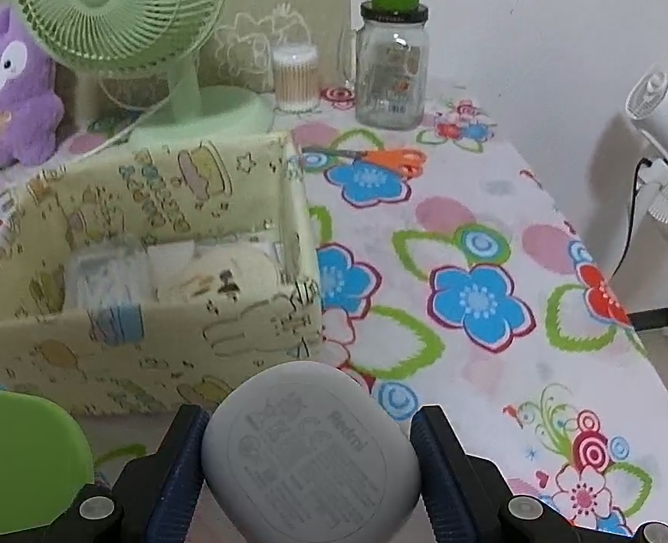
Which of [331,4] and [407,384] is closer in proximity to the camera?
[407,384]

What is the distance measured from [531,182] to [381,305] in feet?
0.77

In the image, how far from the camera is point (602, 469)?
235 mm

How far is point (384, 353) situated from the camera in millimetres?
302

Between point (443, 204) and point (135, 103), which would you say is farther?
point (135, 103)

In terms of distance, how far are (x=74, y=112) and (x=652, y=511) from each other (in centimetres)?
77.1

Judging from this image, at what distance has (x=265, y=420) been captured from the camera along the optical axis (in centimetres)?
10.2

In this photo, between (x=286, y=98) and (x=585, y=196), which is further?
(x=585, y=196)

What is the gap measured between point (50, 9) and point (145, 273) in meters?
0.26

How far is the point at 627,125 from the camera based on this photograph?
699 millimetres

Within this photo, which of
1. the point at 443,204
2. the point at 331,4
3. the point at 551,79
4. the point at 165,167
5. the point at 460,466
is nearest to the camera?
the point at 460,466

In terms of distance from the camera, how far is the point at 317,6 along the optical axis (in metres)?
0.54

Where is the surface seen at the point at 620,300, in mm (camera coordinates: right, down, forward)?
(767, 67, 1095)

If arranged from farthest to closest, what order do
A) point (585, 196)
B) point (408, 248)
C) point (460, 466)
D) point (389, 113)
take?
1. point (585, 196)
2. point (389, 113)
3. point (408, 248)
4. point (460, 466)

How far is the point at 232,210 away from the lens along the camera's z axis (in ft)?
1.13

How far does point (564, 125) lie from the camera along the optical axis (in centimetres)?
69.8

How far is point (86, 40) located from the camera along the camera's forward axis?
34.0 centimetres

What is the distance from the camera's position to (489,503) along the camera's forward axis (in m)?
0.08

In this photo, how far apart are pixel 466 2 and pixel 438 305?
461 mm

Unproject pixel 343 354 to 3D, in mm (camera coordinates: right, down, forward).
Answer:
(6, 53, 302)

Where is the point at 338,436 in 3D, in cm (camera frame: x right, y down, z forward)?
(0.1, 3.6, 9.9)

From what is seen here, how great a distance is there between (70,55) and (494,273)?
42.6 cm

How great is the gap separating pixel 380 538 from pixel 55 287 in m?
0.30
